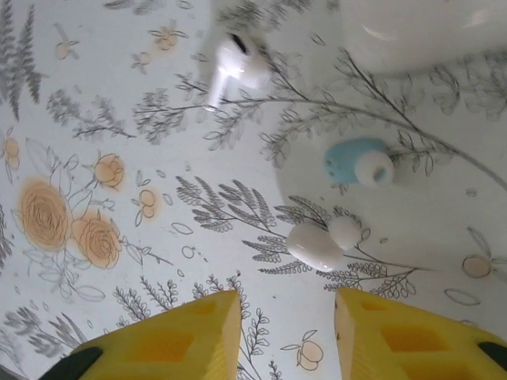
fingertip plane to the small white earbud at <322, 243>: 4 centimetres
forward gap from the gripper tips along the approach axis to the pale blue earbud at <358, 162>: 4 centimetres
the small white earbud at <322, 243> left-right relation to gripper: right
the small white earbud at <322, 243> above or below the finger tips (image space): above
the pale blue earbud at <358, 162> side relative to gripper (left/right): right
